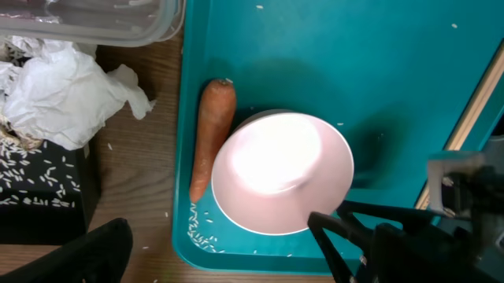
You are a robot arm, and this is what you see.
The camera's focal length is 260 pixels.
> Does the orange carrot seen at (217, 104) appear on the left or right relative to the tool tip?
left
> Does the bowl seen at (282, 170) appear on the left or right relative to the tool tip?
right
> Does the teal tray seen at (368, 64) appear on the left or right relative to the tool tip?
right
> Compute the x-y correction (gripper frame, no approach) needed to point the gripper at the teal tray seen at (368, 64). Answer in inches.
right 4.0in and up 1.4in
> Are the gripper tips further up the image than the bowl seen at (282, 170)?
no
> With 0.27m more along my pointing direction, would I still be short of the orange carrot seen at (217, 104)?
no
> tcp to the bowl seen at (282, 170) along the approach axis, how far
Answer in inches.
5.8in
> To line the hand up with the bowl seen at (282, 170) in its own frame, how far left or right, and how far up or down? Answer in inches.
right 1.2in and down 2.6in
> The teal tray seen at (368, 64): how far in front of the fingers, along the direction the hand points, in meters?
0.162m
